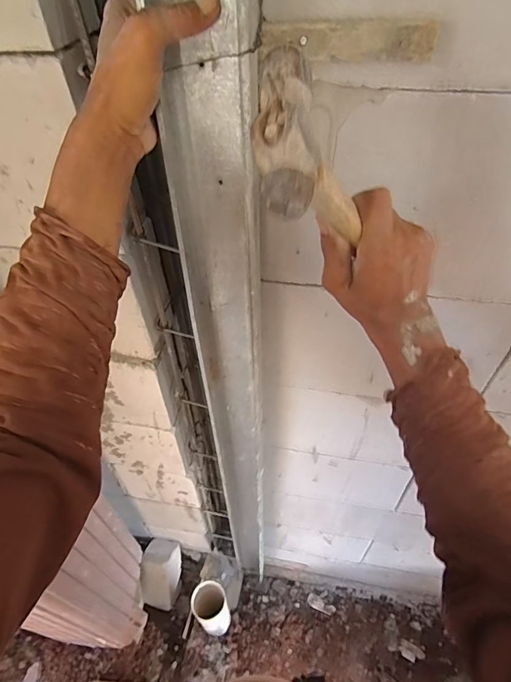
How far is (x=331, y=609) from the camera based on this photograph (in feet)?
4.298

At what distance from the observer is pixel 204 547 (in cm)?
135.4

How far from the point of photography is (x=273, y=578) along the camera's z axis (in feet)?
4.563

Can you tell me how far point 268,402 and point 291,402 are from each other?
0.038 m

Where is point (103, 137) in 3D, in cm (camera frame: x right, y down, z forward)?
(-10.9, -14.7, 29.0)

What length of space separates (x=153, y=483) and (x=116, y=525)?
134 millimetres

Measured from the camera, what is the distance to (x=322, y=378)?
0.594 metres

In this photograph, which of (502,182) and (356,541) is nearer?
(502,182)

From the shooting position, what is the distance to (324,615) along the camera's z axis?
4.268 ft

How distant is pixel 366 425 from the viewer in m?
0.662

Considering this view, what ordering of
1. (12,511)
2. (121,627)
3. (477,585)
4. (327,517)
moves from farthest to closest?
(121,627) > (327,517) > (477,585) > (12,511)

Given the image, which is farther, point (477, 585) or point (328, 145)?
point (328, 145)

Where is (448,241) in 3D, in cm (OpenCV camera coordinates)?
(19.0, -9.8, 39.6)

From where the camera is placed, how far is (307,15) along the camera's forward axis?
29.3cm

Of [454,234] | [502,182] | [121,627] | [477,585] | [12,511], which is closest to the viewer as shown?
[12,511]

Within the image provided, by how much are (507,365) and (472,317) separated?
0.324ft

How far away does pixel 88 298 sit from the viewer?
0.299m

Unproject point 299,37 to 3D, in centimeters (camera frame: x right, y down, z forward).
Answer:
(3.1, -21.8, 28.9)

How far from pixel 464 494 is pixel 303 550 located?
3.293 feet

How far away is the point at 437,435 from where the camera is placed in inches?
12.51

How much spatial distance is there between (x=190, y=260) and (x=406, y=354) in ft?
0.827

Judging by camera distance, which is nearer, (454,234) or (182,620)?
(454,234)

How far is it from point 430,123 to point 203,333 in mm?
341
